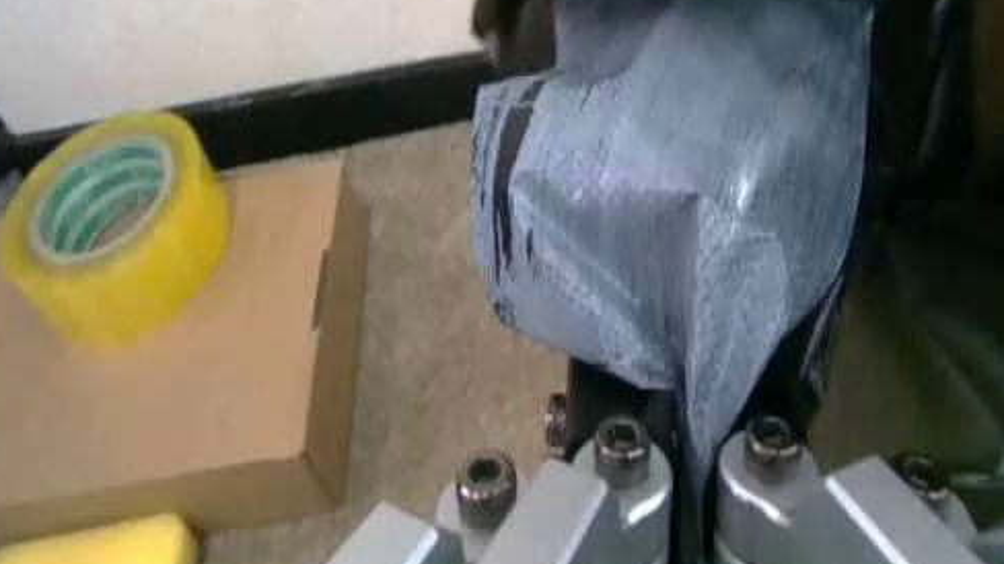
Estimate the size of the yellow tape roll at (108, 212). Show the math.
Physical size ≈ 13.2 cm
Opposite edges: (51, 152), (190, 298)
Apparent size = √((190 - 51)² + (298 - 152)²) = 202 px
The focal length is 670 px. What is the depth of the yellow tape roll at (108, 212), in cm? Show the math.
Depth = focal length · physical size / apparent size = 670 · 13.2 / 202 = 43.8 cm
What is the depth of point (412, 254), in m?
0.54
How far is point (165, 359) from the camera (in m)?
0.42
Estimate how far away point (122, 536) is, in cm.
38.6
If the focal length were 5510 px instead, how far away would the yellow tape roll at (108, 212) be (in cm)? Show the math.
Depth = focal length · physical size / apparent size = 5510 · 13.2 / 202 = 360.1 cm
